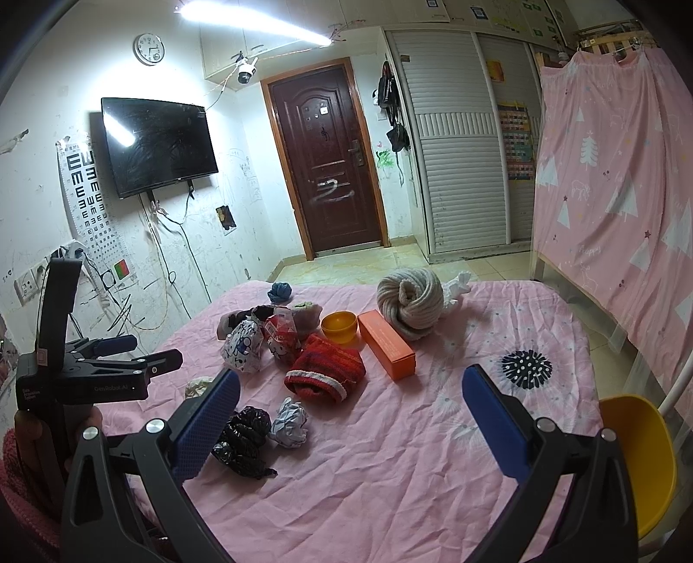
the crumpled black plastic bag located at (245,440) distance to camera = 6.7 in.
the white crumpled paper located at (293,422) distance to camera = 7.2 in.
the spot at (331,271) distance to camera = 96.3 in.
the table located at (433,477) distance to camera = 5.6 in.
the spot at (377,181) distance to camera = 94.3 in.
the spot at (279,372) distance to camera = 10.7 in.
